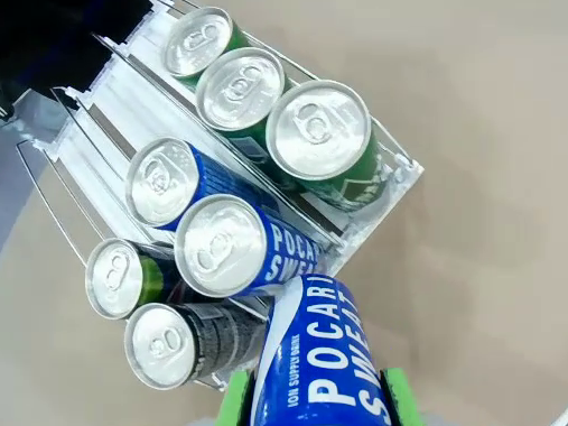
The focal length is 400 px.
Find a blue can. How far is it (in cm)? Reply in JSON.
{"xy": [322, 368], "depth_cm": 13.0}
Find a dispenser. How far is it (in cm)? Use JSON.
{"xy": [105, 93], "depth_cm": 40.2}
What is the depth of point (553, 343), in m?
0.283
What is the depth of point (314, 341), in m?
0.149
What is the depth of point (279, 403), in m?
0.118
